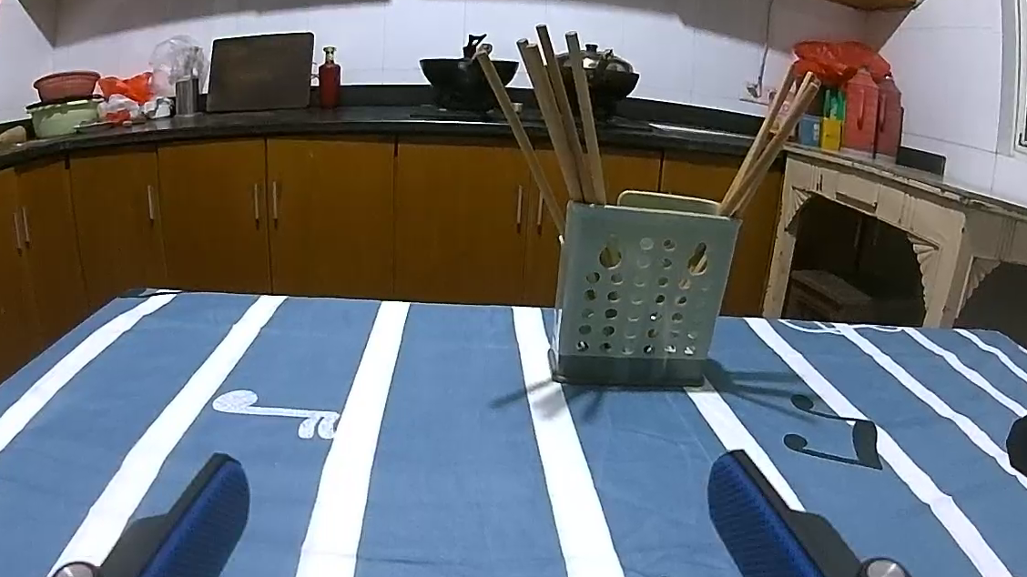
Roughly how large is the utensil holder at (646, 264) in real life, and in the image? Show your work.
True size ~ 15.7 cm
Opposite edges: (633, 384), (656, 193)
Size in pixels = sqrt((656 - 633)**2 + (384 - 193)**2) = 192 px
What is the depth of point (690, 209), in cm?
43.1
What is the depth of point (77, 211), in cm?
151.0
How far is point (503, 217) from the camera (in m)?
1.578
